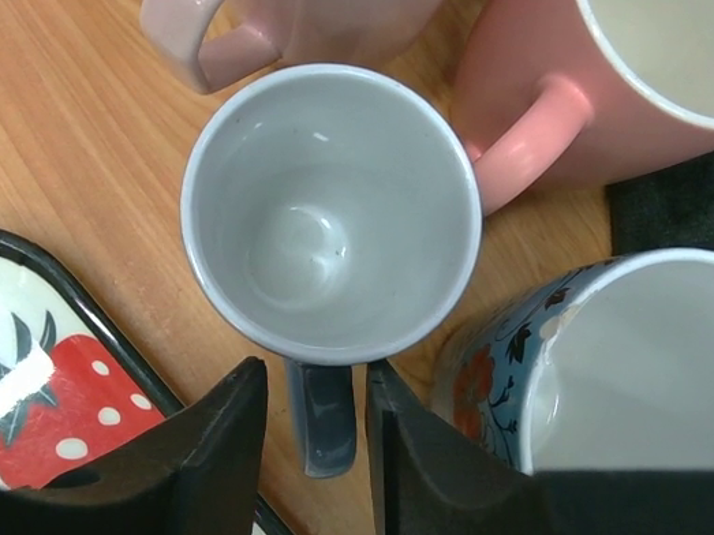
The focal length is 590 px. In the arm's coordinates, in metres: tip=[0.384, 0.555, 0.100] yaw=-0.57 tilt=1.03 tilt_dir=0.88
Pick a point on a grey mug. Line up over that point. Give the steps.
Grey mug: pixel (333, 216)
Going straight down, the gripper lands at: (314, 371)
Offset right in the image ≈ 0.007 m
Offset up in the image ≈ 0.043 m
Image right, in the arm's axes = (cos(yaw), sin(yaw)) = (cos(-0.57), sin(-0.57)) = (0.842, -0.540)
Image up, in the arm's axes = (-sin(yaw), cos(yaw)) = (0.540, 0.842)
Move = offset right × image right + offset up × image up = 0.007 × (0.842, -0.540) + 0.043 × (0.540, 0.842) = (0.029, 0.032) m
Goal = tip + move = (0.384, 0.555) + (0.029, 0.032) = (0.413, 0.587) m
Length of the move = √(0.029² + 0.032²) = 0.043 m
Lined up to begin with (within 0.02 m)? 0.043 ≥ 0.02, so no
